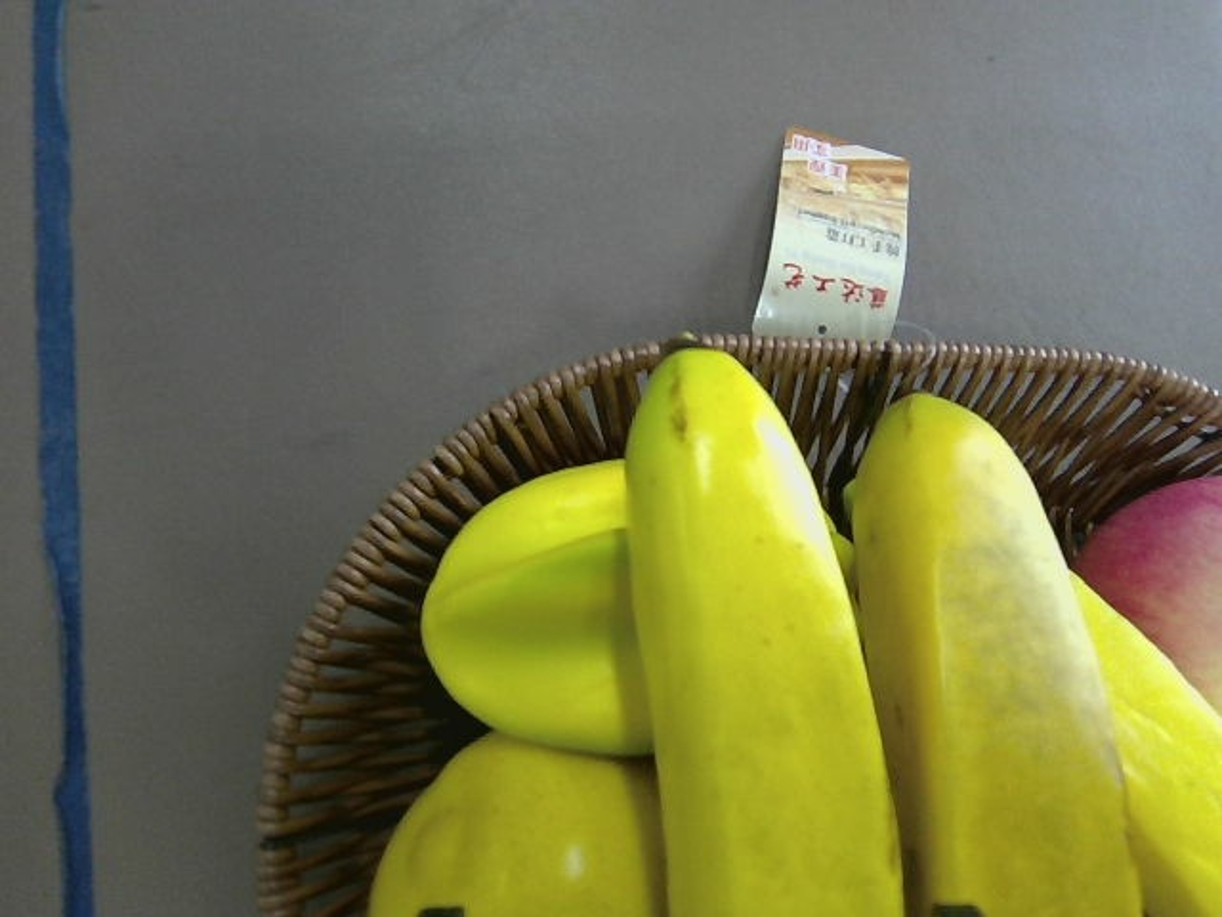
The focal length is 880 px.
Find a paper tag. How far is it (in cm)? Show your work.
Position in the image: (833, 277)
Edge pixels: (773, 229), (905, 252)
Span in pixels = √((905 - 773)² + (252 - 229)²) = 134 px
Actual span ≈ 4.2 cm
Distance from the camera = focal length × actual span / span in pixels = 880 × 4.2 / 134 = 27.6 cm
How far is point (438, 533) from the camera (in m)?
0.21
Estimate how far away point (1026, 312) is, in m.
0.29
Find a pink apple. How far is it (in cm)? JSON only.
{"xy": [1152, 558], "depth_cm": 21.3}
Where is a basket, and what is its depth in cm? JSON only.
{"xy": [1104, 428], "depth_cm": 25.2}
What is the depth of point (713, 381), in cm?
16.6
